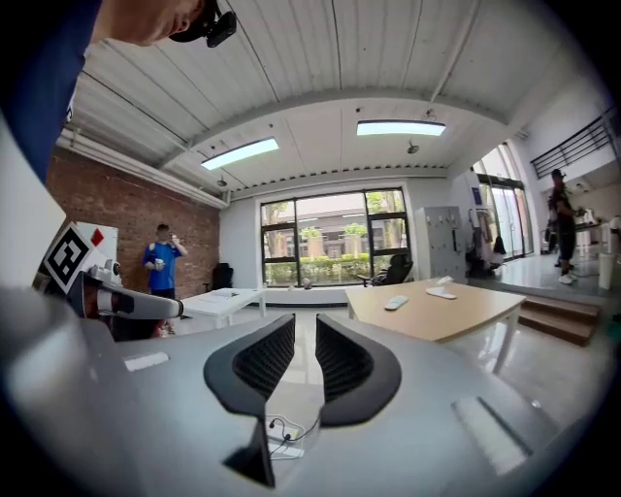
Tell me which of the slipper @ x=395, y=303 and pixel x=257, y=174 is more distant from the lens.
Looks like pixel x=257, y=174.
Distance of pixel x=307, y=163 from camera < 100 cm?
No
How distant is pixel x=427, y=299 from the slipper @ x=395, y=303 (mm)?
I get 240 mm.
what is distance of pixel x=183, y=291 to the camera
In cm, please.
Depth: 226.0 cm.
